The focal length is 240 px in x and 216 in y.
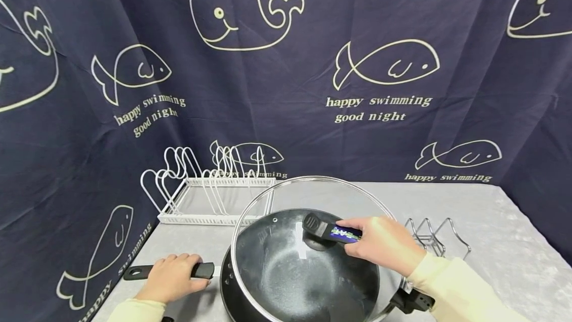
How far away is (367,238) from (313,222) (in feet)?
0.332

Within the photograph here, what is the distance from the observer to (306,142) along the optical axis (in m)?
0.689

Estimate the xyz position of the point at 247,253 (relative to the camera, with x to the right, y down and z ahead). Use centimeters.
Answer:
(-10.5, 28.3, 64.9)

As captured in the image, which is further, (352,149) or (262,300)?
(352,149)

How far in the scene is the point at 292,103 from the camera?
60.7cm

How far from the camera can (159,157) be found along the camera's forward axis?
719mm

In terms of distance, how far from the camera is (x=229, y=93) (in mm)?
608

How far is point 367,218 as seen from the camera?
0.322 meters

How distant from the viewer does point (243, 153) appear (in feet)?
2.446

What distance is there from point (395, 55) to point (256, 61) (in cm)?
31.0

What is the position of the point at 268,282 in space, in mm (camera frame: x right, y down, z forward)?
(-39, 299, 518)

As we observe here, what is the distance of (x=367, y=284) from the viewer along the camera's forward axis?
1.353 feet

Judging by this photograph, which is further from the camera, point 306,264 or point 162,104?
point 162,104

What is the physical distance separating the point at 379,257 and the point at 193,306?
0.422m

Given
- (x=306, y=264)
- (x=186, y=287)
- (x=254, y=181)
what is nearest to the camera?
(x=186, y=287)

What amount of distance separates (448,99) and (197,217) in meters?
0.735

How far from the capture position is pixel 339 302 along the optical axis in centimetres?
47.5

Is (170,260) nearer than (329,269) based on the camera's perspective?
Yes

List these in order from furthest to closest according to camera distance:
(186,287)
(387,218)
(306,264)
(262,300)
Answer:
(306,264)
(262,300)
(186,287)
(387,218)

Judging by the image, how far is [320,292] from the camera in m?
0.489

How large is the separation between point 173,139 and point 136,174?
0.609 ft

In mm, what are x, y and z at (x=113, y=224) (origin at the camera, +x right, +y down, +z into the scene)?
(-366, 149, 515)

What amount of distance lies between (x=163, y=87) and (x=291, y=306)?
67.1 centimetres
